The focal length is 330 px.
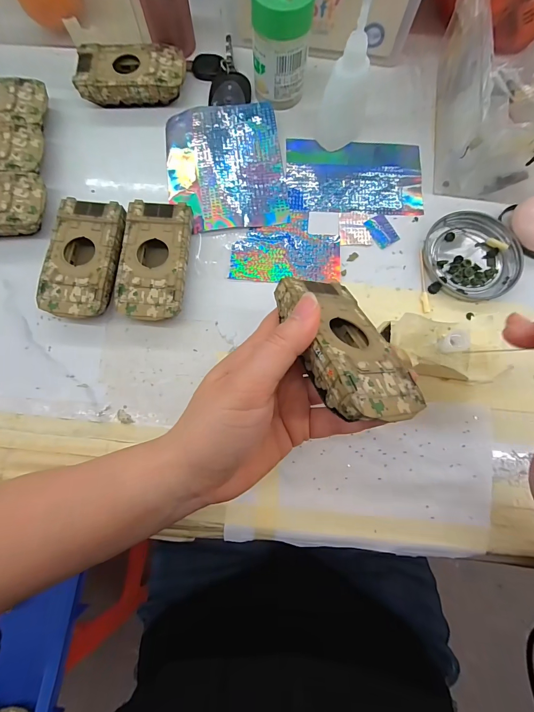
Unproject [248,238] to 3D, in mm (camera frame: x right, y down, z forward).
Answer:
(-16, -102, 290)

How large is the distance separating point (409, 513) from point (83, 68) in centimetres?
46.2

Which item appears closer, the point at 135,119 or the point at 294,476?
the point at 294,476

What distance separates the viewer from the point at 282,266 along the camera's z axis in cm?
28.5

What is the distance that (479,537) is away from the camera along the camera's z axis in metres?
0.236

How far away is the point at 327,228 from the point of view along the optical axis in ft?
0.960

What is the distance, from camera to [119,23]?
12.73 inches

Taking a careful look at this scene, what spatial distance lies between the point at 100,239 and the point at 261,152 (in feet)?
0.535

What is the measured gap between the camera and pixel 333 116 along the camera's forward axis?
287 millimetres

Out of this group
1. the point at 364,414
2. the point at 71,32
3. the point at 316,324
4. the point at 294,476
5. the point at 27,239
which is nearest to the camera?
the point at 364,414

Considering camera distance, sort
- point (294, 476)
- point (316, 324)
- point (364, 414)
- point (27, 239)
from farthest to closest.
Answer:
point (27, 239) → point (294, 476) → point (316, 324) → point (364, 414)

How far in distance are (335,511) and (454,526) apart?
0.085 m

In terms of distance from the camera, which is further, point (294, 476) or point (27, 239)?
point (27, 239)

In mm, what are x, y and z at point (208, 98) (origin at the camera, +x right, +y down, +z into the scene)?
(-55, -244, 317)

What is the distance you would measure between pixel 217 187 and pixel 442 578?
109.5cm

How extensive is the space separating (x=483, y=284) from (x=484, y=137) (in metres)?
0.109

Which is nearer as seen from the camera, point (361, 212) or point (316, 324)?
point (316, 324)

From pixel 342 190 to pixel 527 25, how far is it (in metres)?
0.238

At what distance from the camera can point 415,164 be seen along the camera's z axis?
1.013ft

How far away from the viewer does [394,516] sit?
0.240 metres

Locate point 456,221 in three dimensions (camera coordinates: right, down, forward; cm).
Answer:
(16.7, -11.9, 29.5)

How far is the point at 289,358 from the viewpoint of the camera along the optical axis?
6.44 inches

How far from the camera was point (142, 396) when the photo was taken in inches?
10.29
